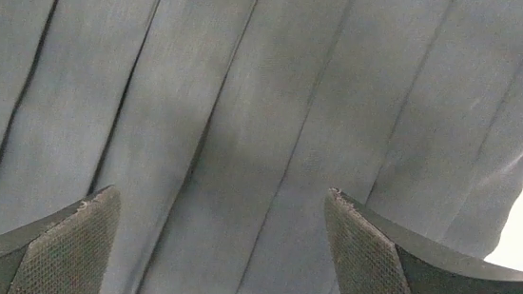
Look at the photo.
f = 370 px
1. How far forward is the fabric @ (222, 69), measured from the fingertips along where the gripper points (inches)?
The fabric @ (222, 69): 2.6 inches.
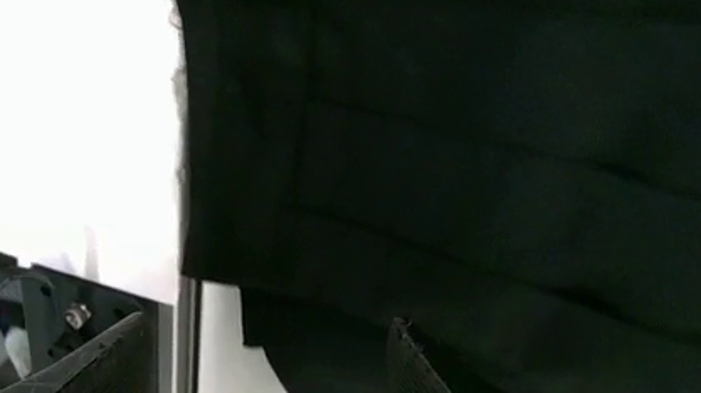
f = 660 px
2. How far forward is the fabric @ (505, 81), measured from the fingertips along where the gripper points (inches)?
The fabric @ (505, 81): 3.4 inches.
